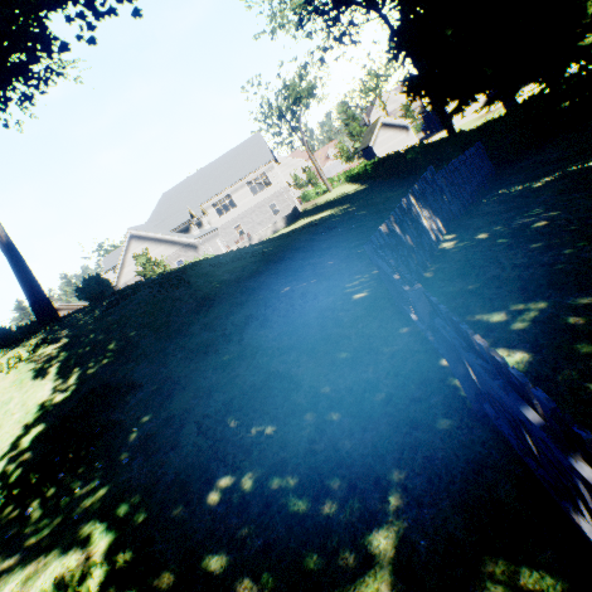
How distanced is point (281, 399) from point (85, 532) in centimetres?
252

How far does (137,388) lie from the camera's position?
7.73 metres

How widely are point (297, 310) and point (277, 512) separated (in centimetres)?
456

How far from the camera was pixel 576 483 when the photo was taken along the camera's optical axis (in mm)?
1974

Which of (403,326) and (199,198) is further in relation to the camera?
(199,198)

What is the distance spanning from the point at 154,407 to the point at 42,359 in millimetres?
6347

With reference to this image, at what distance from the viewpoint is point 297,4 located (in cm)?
2505

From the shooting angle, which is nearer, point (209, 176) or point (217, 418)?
point (217, 418)

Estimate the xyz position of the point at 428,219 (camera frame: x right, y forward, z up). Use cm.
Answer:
(266, 821, 156)

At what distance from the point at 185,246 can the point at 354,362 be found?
36635mm

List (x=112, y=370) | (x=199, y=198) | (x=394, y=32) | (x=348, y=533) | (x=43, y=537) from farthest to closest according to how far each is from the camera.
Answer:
(x=199, y=198) > (x=394, y=32) > (x=112, y=370) > (x=43, y=537) > (x=348, y=533)

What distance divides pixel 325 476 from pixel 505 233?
5.58m

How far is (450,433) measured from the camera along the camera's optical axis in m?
3.61

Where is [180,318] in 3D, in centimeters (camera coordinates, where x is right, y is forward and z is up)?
(-307, 1059, -56)

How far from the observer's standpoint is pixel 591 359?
3696 millimetres

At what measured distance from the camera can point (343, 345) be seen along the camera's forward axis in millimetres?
5903

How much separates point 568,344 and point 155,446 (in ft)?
15.8

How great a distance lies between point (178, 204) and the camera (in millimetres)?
49896

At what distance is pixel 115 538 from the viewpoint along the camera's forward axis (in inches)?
165

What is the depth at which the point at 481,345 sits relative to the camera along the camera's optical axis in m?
2.21

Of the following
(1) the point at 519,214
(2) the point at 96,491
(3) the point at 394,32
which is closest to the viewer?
(2) the point at 96,491

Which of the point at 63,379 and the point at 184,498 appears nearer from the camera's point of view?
the point at 184,498

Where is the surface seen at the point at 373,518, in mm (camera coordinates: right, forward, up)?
(566, 3240, -1647)
